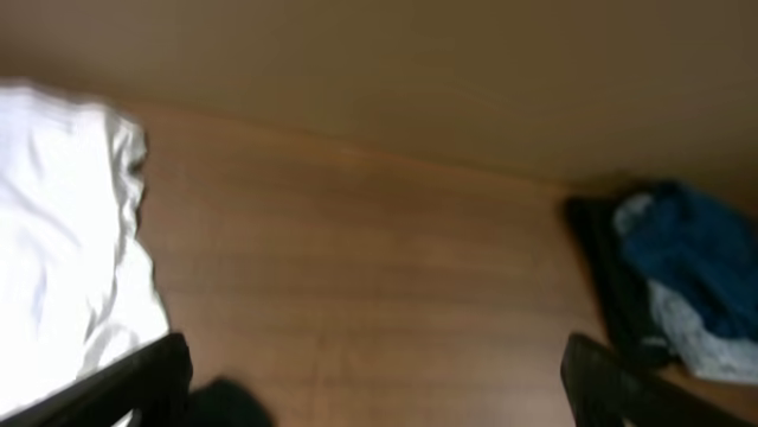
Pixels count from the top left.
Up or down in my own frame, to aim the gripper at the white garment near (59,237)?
down
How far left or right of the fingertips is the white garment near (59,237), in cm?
33 centimetres to the left
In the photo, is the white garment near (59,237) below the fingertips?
no
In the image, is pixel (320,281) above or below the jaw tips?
above
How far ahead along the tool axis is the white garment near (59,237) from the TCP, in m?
0.27 metres
